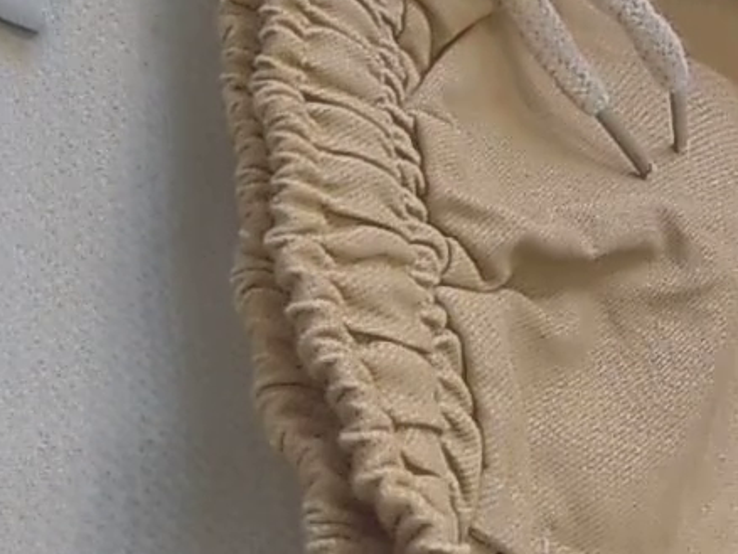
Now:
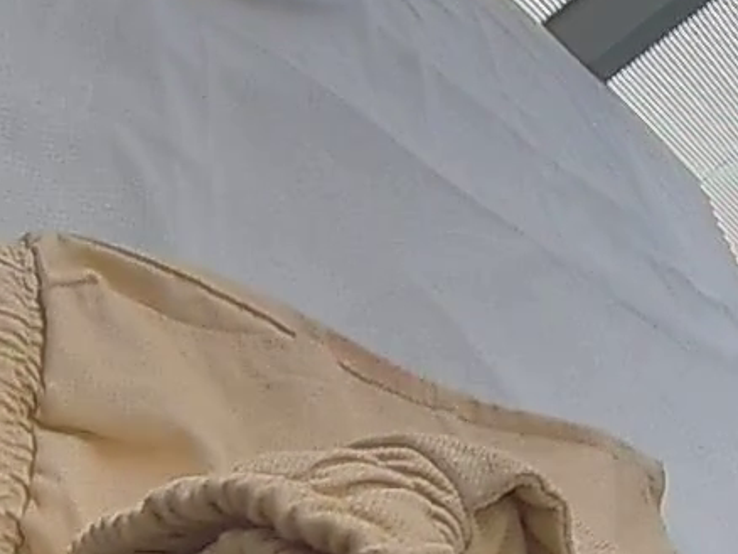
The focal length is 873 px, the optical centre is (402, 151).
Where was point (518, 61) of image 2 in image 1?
out of view
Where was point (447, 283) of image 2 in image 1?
out of view
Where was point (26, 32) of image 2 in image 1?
out of view
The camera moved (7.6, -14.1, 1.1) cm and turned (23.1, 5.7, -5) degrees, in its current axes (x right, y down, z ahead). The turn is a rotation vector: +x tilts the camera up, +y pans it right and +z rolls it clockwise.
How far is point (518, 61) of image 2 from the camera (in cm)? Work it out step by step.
Match in image 1: out of view, so can't triangulate
Estimated depth ≈ 110.2 cm
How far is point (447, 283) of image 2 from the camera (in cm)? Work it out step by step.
Match in image 1: out of view, so can't triangulate
Estimated depth ≈ 53.4 cm
